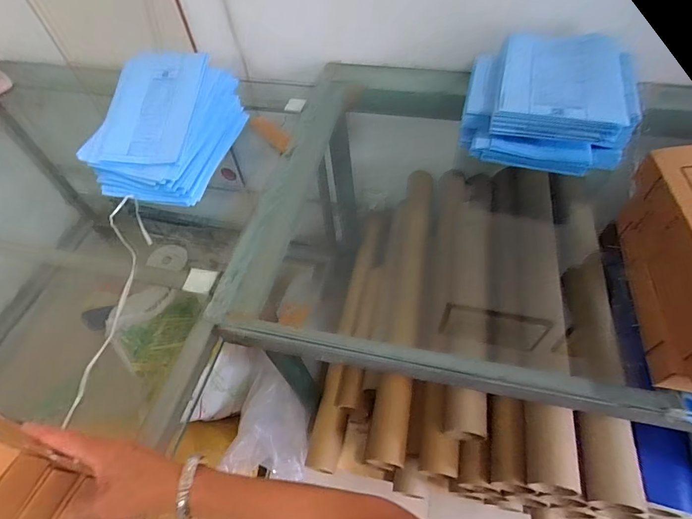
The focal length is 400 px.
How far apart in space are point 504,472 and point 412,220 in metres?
0.731

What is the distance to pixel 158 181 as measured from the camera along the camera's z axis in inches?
32.71

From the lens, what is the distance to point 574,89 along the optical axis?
0.756m

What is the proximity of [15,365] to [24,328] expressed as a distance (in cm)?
15.2

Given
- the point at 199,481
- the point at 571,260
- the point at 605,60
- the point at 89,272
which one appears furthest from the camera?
the point at 89,272

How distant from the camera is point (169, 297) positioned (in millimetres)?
1022

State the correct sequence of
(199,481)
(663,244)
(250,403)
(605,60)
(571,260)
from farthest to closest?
1. (250,403)
2. (571,260)
3. (605,60)
4. (663,244)
5. (199,481)

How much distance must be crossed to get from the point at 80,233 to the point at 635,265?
2.111m

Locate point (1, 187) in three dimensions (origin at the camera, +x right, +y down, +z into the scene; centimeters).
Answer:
(-135.8, -28.2, 156.1)

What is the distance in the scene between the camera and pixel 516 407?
2.528 feet

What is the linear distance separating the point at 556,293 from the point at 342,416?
0.661 m

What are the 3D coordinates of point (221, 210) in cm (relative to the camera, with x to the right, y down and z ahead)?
(-60.5, -23.7, 192.2)

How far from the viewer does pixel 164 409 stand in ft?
2.014

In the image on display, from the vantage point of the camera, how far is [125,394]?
0.945 m

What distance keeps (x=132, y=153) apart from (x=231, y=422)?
798 mm

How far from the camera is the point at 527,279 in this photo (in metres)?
0.994

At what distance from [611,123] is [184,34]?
3.517 ft

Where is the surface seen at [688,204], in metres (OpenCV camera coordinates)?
(0.461, -0.074, 0.533)

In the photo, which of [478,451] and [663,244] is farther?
[478,451]

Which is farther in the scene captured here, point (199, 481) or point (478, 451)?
point (478, 451)

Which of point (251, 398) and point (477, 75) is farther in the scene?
point (251, 398)

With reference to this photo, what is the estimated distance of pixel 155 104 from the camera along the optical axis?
0.877m

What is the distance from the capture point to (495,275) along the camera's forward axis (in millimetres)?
1062
